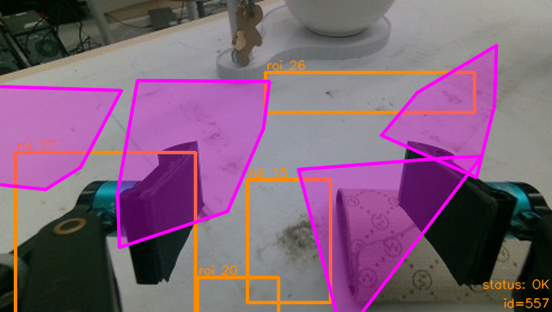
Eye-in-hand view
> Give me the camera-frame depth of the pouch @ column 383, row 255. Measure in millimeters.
Around 129 millimeters.
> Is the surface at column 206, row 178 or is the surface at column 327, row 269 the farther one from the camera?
The surface at column 206, row 178.
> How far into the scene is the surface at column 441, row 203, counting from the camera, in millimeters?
Around 83 millimeters.
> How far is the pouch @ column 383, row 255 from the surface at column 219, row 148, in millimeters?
Around 142 millimeters.
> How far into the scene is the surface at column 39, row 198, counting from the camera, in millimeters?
Around 190 millimeters.
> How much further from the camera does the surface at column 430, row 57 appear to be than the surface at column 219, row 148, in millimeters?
Around 107 millimeters.
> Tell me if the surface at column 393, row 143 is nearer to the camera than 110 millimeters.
No.
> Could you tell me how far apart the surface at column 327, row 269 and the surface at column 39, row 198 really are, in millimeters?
Around 195 millimeters.
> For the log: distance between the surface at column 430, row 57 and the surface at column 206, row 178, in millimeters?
Around 295 millimeters.
